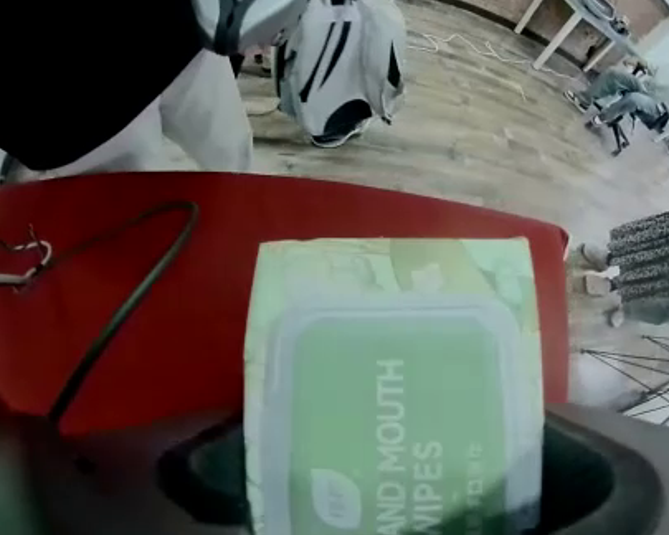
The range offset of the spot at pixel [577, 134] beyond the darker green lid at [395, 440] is 1.277 m.
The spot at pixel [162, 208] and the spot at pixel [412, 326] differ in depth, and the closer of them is the spot at pixel [412, 326].
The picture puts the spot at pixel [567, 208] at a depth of 1.147 m.
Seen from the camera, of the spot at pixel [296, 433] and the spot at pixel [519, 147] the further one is the spot at pixel [519, 147].
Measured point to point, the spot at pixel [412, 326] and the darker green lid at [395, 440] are 0.031 m apart.
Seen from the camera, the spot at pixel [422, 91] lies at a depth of 1.284 m.
